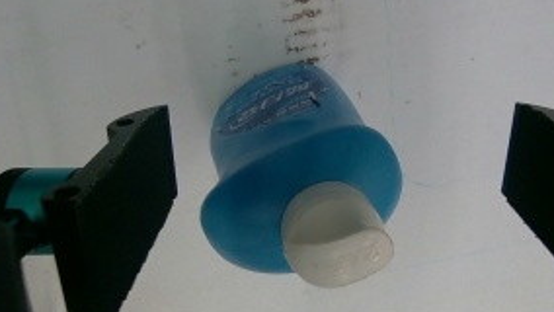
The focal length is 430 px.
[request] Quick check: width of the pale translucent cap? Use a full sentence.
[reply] From the image, the width of the pale translucent cap is estimated at 3.2 cm.
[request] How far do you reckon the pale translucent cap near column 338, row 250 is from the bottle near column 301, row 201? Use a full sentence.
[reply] The actual distance between the pale translucent cap near column 338, row 250 and the bottle near column 301, row 201 is close to 2.1 cm.
